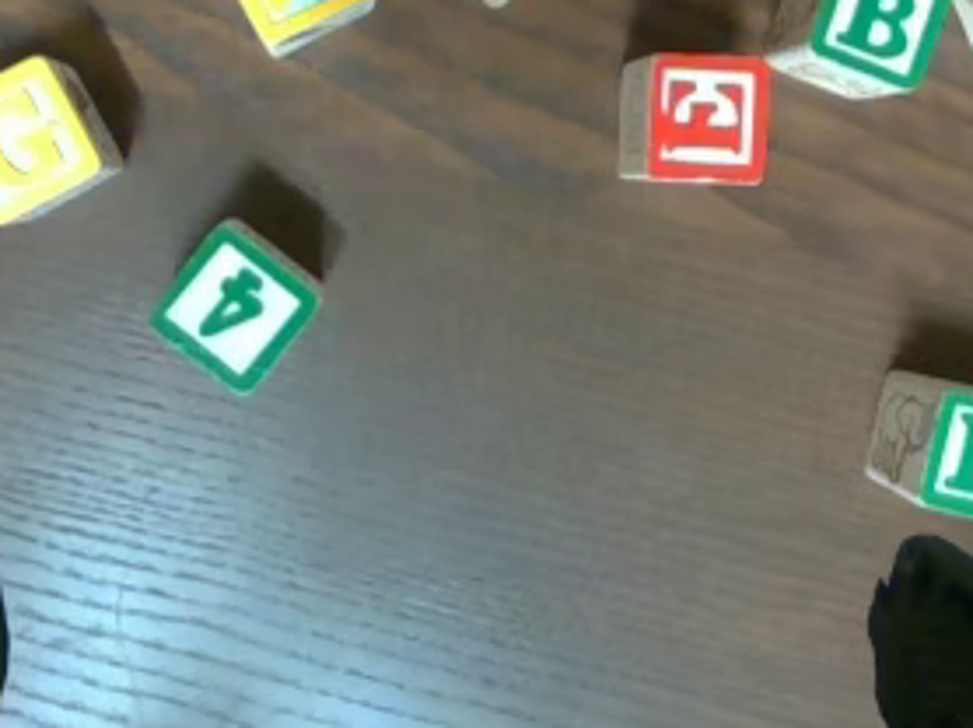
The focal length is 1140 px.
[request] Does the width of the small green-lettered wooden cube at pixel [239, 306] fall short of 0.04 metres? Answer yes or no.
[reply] Yes
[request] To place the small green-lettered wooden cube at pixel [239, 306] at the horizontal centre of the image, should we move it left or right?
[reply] Right
